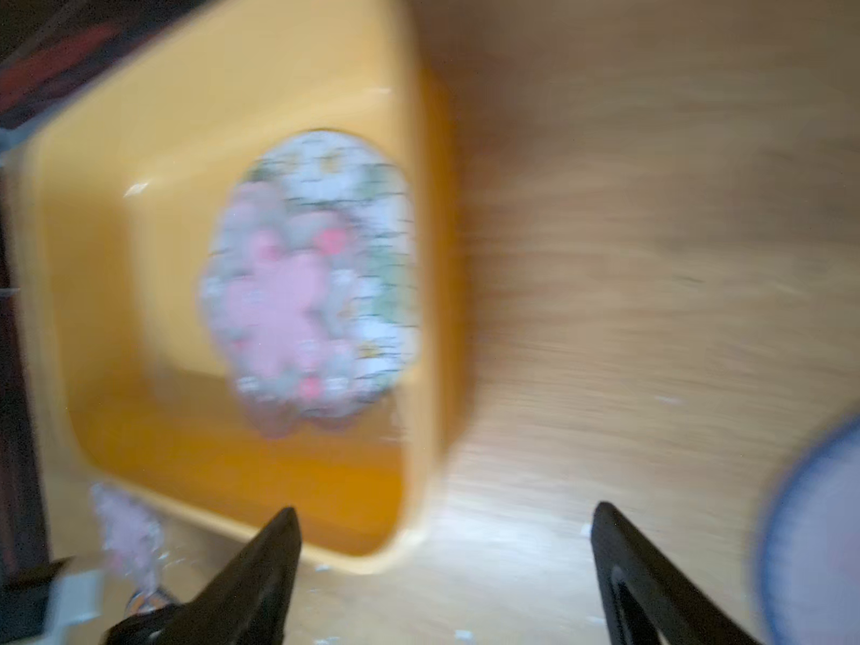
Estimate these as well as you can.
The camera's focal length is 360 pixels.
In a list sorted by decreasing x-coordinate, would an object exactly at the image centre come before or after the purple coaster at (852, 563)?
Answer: After
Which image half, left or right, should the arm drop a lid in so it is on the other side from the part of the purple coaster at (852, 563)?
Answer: Left
